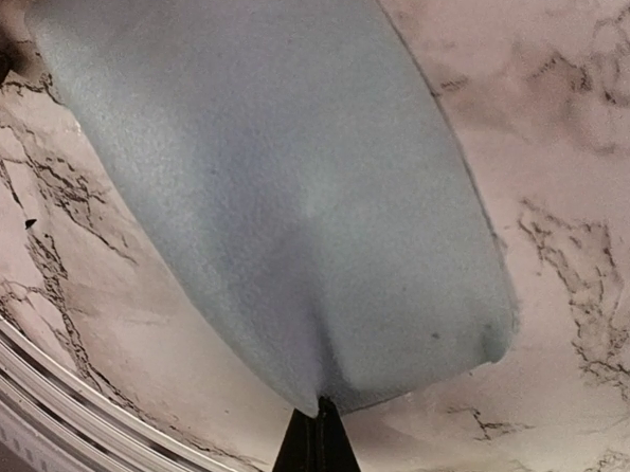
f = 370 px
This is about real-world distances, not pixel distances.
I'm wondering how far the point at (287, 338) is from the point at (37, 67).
approximately 3.8 in
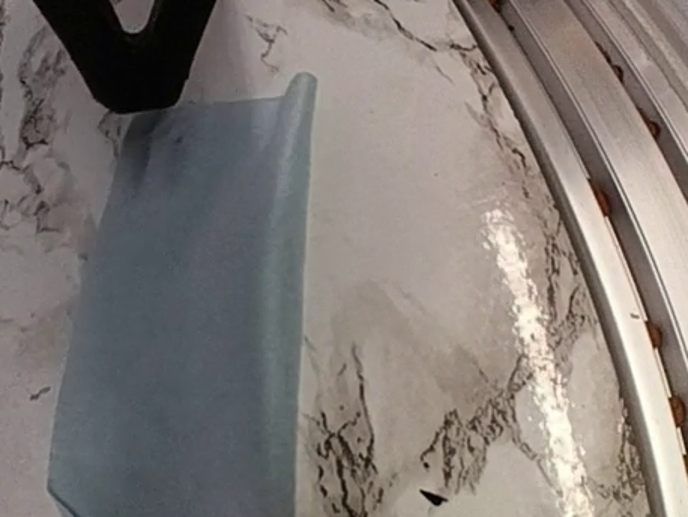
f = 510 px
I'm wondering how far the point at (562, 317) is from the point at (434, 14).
approximately 4.3 in
